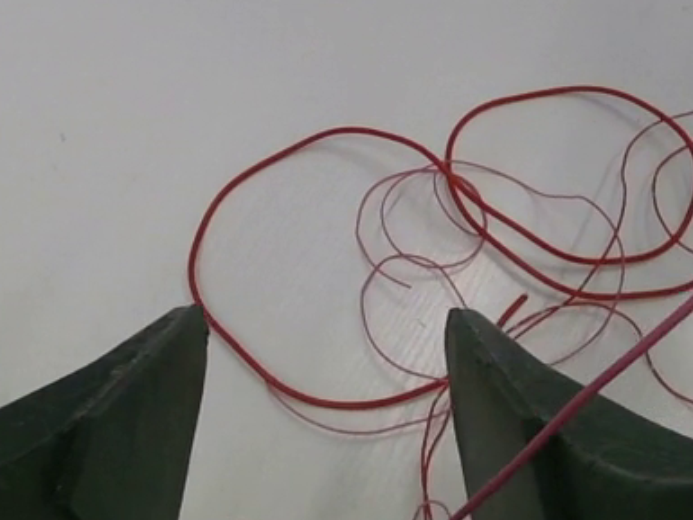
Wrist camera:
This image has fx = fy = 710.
Measure the spot at pixel (299, 108) to the spot at pixel (670, 398), straight line. Answer in cm. Round it. Number only.
Answer:
23
If I'm looking through this camera, how far away is the spot at pixel (299, 108)? Answer in cm. Round it. Number only.
Answer:
38
Tell me how far into the scene the spot at pixel (227, 56) sits, measured from the camera. Answer in cm. Round it. Number only.
Answer:
40
How far does the camera sit from the spot at pixel (218, 243)? Answer in cm. Round it. Number only.
Answer:
35
How far into the scene is the spot at pixel (634, 51), counting from the camera? Answer in cm. Round it. Number only.
Answer:
40
Give the 3D distance separating the spot at pixel (117, 27) and the spot at pixel (227, 56). Answer in cm. Round it. Number only.
Answer:
7
